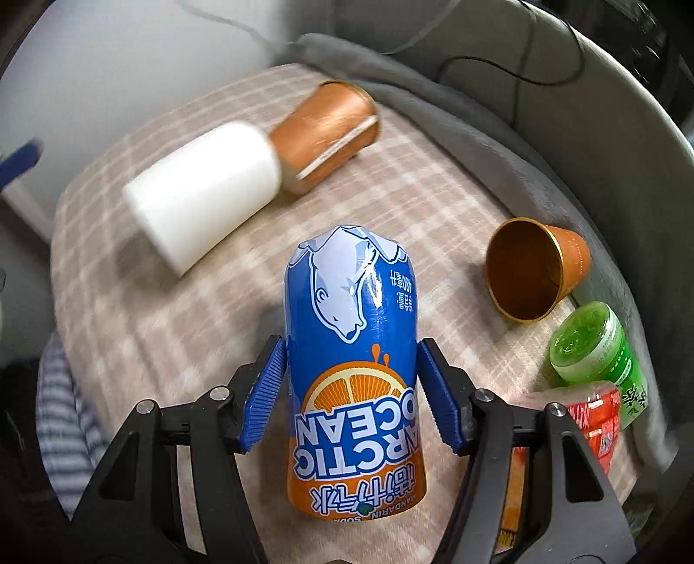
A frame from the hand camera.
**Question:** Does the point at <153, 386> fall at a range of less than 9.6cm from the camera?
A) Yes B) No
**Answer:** B

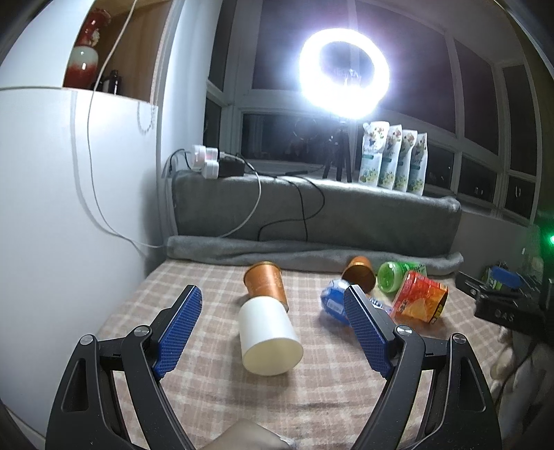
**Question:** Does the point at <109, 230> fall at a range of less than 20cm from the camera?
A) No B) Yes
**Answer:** A

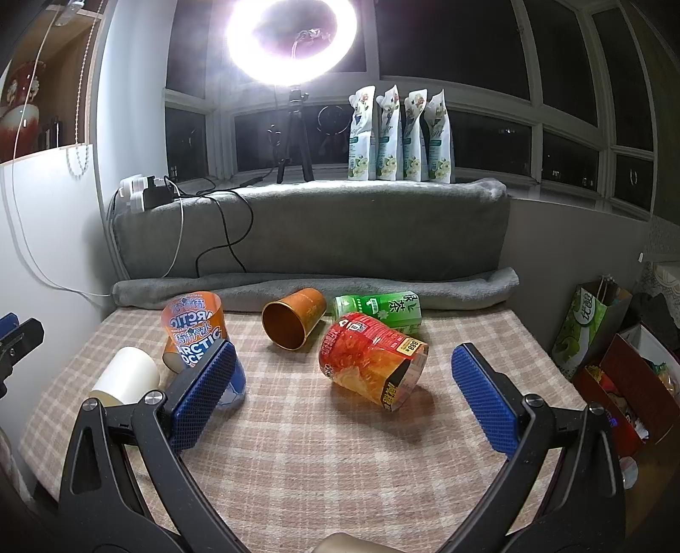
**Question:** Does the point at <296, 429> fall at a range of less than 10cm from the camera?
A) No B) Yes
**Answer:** A

